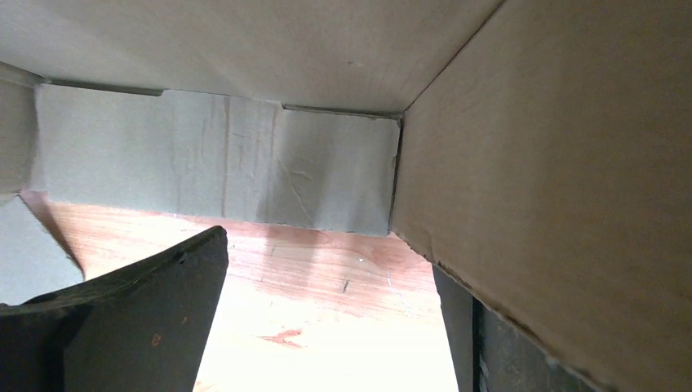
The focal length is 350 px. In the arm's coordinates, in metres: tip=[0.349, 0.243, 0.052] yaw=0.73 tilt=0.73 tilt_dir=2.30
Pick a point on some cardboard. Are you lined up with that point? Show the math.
Cardboard: at (179, 153)
Going straight down, the gripper lands at: (332, 219)
Gap right in the picture ≈ -0.076 m
Gap up in the picture ≈ 0.036 m
Picture right, in the arm's axes = (cos(yaw), sin(yaw)) = (cos(0.73), sin(0.73)) = (0.745, 0.667)
Picture up, in the arm's axes = (-sin(yaw), cos(yaw)) = (-0.667, 0.745)
Move = gap right · picture right + gap up · picture up = -0.076 · (0.745, 0.667) + 0.036 · (-0.667, 0.745) = (-0.081, -0.024) m
New position = tip + move = (0.349, 0.243) + (-0.081, -0.024) = (0.268, 0.219) m
Length of the move = √((-0.081)² + (-0.024)²) = 0.084 m
Lined up (within 0.02 m)? 0.084 ≥ 0.02, so no
